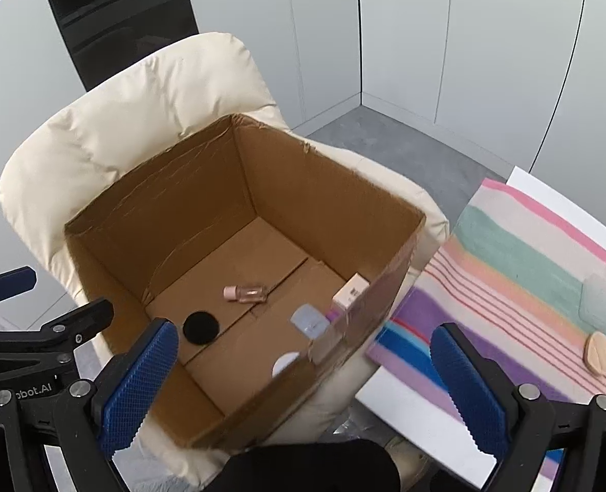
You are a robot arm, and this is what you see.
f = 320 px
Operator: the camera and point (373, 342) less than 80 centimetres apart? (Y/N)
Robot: Y.
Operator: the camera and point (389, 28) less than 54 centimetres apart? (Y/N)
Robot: N.
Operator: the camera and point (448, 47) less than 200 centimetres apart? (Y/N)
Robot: Y.
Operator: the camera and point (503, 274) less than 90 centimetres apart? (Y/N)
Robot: Y.
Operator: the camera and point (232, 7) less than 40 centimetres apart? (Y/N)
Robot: N.
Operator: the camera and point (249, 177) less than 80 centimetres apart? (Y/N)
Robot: Y.
